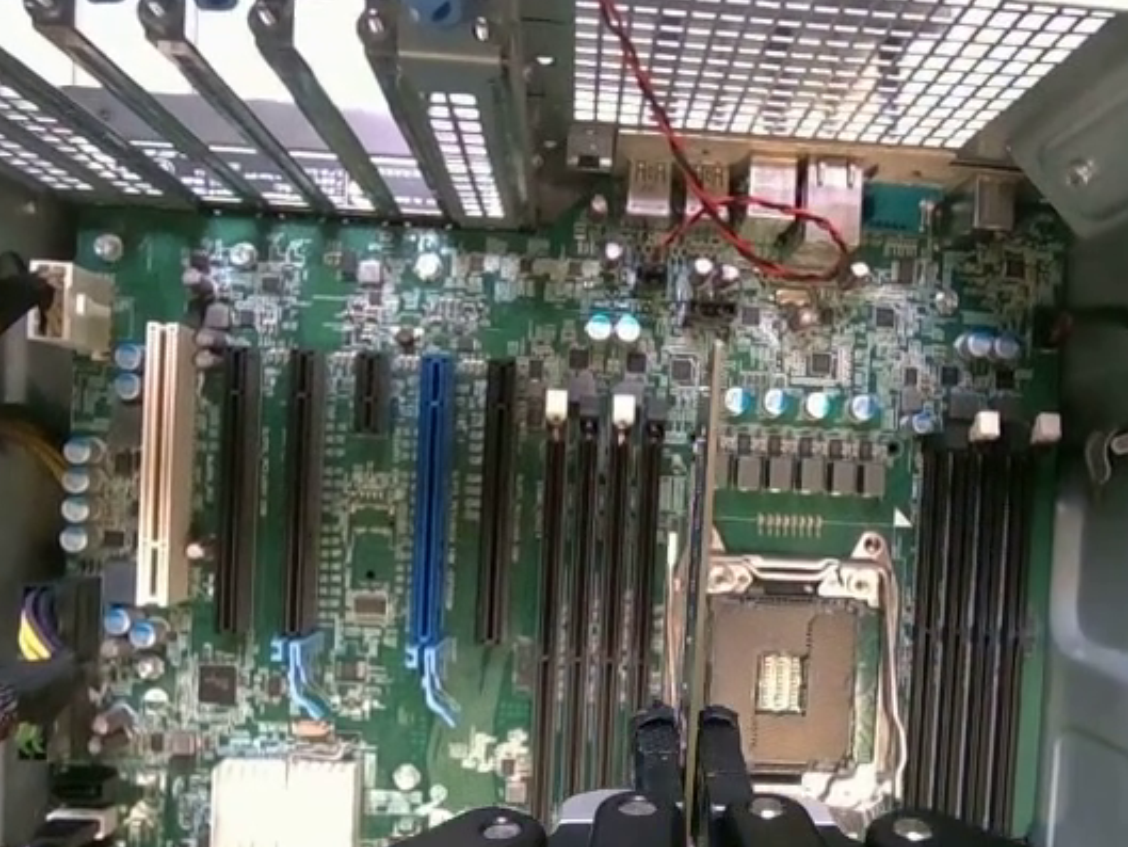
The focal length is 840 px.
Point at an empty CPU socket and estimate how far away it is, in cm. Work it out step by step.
Position in the image: (781, 677)
Endpoints: (778, 771), (784, 601)
Size in the image = √((784 − 778)² + (771 − 601)²) = 170 px
Actual size ≈ 5.6 cm
Depth = focal length × actual size / size in the image = 840 × 5.6 / 170 = 27.7 cm
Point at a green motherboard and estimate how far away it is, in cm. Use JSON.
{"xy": [361, 519], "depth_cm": 26.9}
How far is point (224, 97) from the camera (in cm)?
18.4
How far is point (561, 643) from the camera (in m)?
0.27
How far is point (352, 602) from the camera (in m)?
0.27
